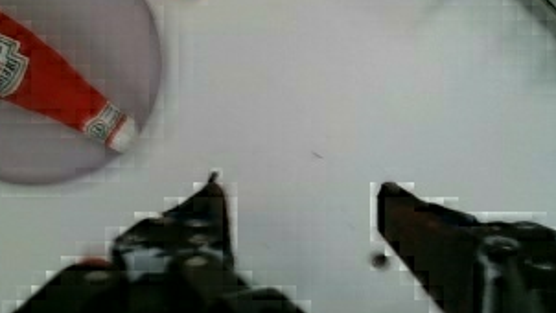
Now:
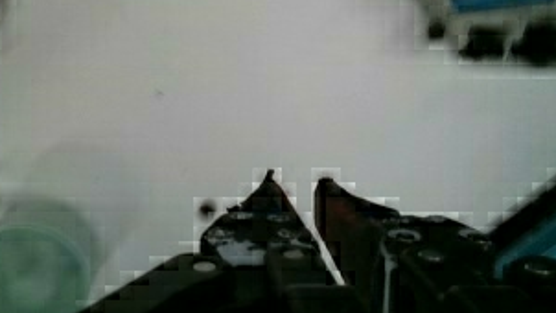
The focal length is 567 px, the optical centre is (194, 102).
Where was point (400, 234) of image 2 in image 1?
on the gripper
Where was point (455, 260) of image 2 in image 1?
on the gripper
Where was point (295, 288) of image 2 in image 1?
on the gripper
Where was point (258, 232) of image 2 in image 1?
on the gripper
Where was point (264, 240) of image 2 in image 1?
on the gripper
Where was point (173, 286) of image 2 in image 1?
on the gripper
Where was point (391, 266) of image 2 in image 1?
on the gripper
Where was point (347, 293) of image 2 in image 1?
on the gripper
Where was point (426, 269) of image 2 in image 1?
on the gripper
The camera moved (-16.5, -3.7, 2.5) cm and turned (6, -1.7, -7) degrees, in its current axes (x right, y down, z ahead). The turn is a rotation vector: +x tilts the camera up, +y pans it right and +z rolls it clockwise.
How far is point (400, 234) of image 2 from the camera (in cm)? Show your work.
In image 1: it moves with the camera, so can't triangulate
Estimated depth ≈ 12.3 cm
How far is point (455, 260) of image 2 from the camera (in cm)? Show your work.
In image 1: it moves with the camera, so can't triangulate
Estimated depth ≈ 11.1 cm
